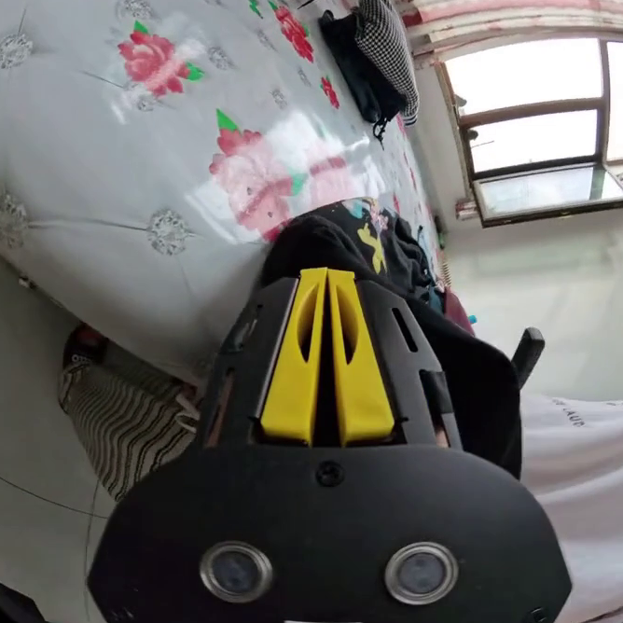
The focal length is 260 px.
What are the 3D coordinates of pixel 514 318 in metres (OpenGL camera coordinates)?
(1.561, -0.109, -1.661)

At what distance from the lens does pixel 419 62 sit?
3.522 ft

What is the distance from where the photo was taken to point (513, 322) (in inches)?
65.14

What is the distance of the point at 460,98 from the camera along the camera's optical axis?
4.652ft

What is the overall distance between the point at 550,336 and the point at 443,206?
4.853 feet

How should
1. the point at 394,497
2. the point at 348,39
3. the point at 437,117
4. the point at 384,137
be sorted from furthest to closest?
the point at 437,117, the point at 384,137, the point at 348,39, the point at 394,497

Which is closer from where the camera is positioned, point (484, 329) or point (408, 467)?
point (408, 467)

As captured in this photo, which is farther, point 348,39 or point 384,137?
point 384,137

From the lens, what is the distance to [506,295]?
1.765 meters

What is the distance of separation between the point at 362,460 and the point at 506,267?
8.098 feet

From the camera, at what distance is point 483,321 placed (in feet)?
5.894

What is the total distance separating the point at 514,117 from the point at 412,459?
2.676m

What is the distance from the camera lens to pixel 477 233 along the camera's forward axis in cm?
209.3

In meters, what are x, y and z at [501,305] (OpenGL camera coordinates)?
(1.511, 0.001, -1.761)

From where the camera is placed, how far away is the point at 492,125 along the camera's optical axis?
1.508 metres

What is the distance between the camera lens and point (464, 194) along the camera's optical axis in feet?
6.399

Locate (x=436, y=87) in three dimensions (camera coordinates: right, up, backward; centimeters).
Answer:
(83.8, 151.1, -122.3)

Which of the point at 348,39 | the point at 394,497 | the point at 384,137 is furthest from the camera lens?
the point at 384,137

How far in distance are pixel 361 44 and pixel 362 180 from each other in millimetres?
397

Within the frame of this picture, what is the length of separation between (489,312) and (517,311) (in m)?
0.233

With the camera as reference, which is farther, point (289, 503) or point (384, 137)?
point (384, 137)

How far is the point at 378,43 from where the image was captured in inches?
16.50

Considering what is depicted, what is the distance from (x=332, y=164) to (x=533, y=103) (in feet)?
8.002
